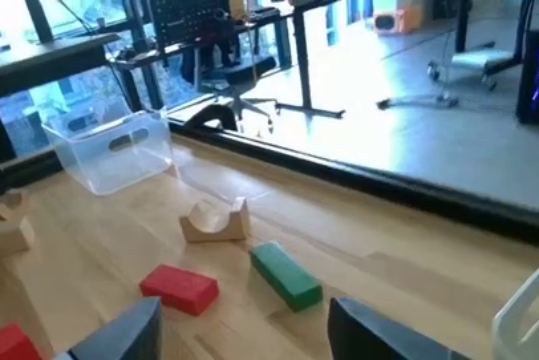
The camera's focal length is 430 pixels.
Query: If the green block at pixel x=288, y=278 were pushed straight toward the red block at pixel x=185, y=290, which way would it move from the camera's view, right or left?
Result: left
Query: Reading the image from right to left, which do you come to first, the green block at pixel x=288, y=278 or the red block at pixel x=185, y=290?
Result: the green block
